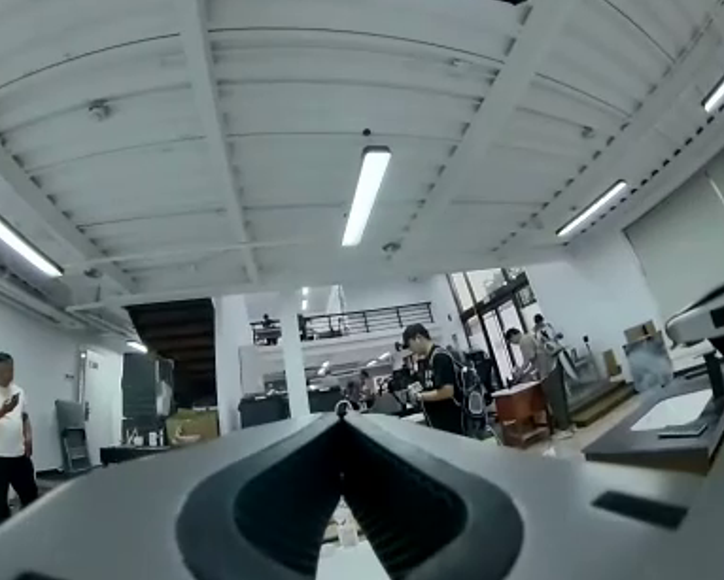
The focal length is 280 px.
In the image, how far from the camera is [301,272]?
3424 millimetres

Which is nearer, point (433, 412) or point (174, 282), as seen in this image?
point (433, 412)

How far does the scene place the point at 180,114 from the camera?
132.0cm

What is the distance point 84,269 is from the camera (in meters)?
1.925

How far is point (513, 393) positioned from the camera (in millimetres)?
3233

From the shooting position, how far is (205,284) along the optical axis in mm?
3132

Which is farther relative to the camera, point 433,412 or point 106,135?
point 433,412

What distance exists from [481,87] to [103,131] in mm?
2500

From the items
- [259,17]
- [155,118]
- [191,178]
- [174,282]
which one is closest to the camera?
[259,17]

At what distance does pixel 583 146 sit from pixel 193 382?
17.361ft

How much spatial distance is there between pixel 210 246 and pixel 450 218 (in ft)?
8.282

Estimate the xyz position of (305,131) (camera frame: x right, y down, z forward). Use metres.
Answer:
(-0.365, -1.062, 1.710)

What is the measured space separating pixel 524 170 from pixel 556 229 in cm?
187.9

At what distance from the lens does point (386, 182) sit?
2.366 metres

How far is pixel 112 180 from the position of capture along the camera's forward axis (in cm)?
153.9

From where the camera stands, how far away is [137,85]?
1.059 metres

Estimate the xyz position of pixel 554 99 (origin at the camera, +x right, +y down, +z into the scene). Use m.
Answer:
(1.536, -1.454, 1.746)

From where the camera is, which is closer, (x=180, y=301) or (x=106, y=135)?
(x=106, y=135)

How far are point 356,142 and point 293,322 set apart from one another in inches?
81.77

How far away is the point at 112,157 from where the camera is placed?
4.539 feet

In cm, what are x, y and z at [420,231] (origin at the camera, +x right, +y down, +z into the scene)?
(63.5, -62.7, 300.8)

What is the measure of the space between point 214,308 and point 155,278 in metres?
0.812

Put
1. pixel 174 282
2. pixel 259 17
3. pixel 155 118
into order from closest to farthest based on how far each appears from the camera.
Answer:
pixel 259 17 → pixel 155 118 → pixel 174 282
